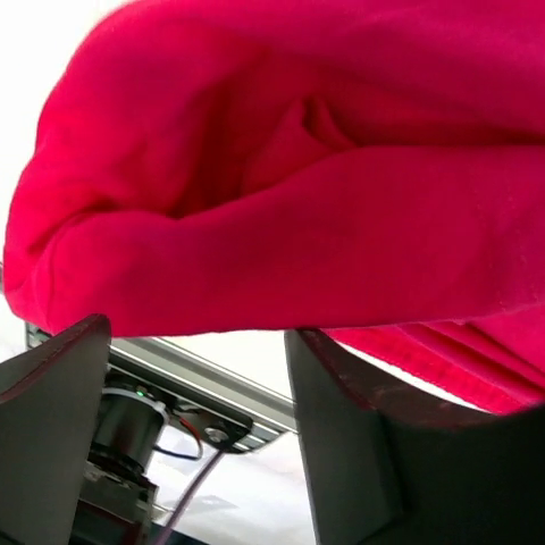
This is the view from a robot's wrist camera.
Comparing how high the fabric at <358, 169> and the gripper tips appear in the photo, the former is higher.
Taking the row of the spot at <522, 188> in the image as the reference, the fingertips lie below it.
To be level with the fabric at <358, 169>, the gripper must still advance 18 mm.
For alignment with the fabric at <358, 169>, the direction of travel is right.
